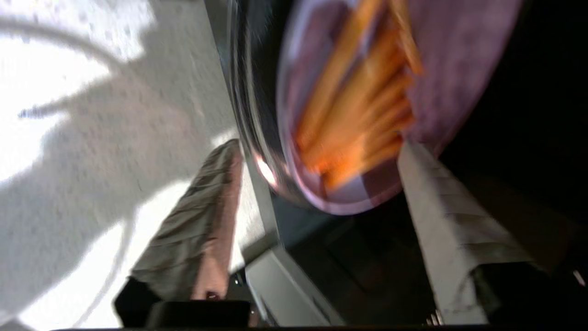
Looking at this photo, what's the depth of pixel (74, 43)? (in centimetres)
14.7 centimetres

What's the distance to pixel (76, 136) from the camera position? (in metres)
0.171 metres

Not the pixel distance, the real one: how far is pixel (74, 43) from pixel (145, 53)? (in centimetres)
3.3 centimetres

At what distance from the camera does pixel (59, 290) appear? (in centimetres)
22.1 centimetres

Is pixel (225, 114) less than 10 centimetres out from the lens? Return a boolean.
false

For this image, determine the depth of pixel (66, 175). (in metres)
0.179 metres

